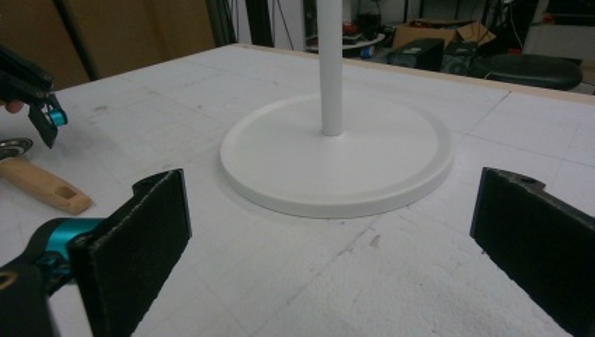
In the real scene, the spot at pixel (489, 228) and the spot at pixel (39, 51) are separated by 1.81 meters, point to point.
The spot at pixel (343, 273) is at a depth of 0.16 meters.
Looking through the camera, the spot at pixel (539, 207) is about 0.07 meters away.
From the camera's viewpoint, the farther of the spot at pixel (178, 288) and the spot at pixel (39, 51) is the spot at pixel (39, 51).
